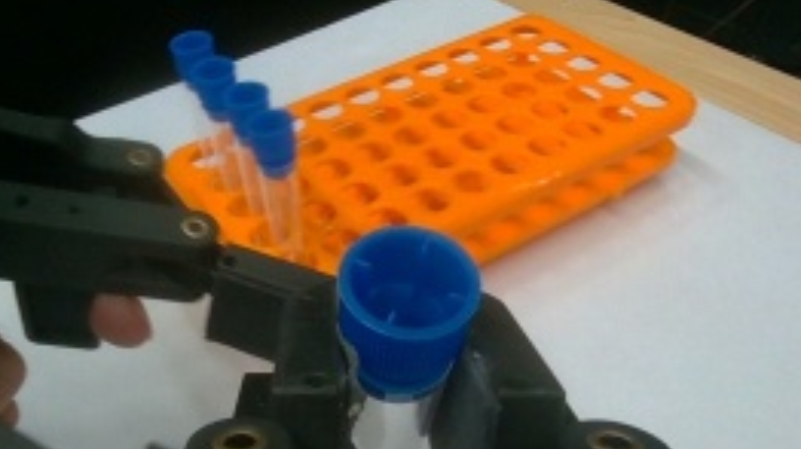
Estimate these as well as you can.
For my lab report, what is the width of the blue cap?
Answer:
1.7 centimetres
